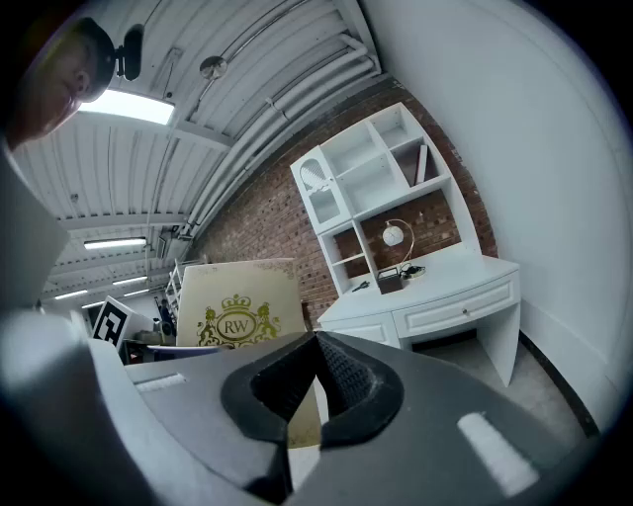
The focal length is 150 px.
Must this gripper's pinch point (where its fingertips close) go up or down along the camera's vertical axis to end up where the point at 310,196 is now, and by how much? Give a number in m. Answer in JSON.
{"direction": "up", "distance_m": 0.513}

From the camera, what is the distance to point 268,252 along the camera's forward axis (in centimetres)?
181.9

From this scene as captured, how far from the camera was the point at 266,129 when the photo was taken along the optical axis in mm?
1259

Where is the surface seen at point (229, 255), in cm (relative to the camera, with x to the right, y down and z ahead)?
(-142.2, -0.2, 227.0)

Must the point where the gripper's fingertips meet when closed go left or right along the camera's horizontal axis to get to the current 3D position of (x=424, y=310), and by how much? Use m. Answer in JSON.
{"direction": "right", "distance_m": 0.466}

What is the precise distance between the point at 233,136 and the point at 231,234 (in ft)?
4.642

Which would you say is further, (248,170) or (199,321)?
(248,170)

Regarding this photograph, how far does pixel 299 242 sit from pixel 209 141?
1.557 metres

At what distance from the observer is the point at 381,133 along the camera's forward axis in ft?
3.270

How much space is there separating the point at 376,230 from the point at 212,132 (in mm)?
2071

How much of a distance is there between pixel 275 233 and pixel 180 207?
7.255ft

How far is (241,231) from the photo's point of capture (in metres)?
2.042

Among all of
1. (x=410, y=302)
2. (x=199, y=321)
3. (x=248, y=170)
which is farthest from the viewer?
(x=248, y=170)

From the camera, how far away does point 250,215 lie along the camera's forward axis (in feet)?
6.282

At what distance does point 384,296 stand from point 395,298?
0.080 metres

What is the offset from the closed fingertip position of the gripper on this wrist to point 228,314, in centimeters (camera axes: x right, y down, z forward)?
(-8.7, 1.1, 3.6)

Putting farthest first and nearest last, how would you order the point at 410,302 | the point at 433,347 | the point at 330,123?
the point at 330,123 → the point at 433,347 → the point at 410,302

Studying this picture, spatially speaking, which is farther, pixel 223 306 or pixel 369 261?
pixel 369 261

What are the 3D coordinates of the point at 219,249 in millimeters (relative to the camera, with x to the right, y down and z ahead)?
(-1757, -110, 2432)

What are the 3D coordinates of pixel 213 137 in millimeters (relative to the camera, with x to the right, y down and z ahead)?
(-1157, -1327, 1219)

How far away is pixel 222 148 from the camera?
1366 mm

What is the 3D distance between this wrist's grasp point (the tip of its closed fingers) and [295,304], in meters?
0.061

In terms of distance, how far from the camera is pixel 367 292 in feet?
3.082

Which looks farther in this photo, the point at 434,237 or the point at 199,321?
the point at 434,237

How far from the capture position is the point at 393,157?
0.800 meters

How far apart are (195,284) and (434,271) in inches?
41.22

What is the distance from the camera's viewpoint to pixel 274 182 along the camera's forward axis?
165.6cm
